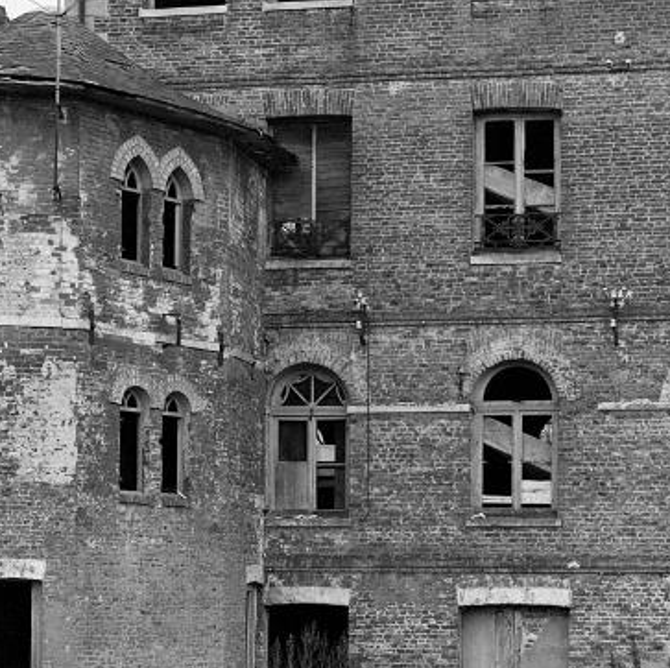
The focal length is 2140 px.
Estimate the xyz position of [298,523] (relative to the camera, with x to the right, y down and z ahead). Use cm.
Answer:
(-45, 232, 2645)

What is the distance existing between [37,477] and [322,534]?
4.19 meters

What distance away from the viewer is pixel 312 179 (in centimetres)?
2678

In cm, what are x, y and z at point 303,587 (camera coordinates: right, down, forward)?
(-38, 309, 2633)

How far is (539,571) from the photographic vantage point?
2558 cm

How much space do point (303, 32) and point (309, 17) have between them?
0.20 metres

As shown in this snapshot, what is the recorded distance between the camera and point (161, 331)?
24775mm

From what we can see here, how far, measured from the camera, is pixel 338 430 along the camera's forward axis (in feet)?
87.4

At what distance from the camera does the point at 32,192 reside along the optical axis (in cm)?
2392

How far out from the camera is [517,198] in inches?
1026

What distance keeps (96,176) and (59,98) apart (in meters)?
0.99

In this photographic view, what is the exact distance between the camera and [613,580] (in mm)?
25320

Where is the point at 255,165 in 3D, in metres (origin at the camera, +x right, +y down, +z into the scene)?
(-0.98, -2.09, 26.58)

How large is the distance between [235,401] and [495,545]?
3.57 metres

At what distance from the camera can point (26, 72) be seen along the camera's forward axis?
937 inches

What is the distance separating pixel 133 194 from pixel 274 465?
4075mm

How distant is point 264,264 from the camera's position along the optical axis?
26.8 m

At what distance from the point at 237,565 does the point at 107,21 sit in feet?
23.2
